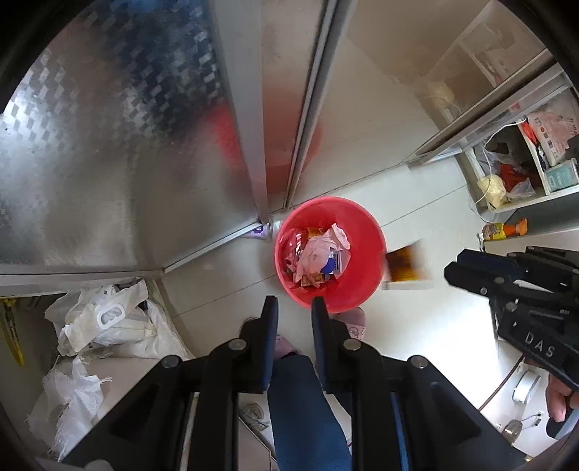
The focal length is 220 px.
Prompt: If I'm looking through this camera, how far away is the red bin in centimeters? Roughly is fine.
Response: approx. 42 cm

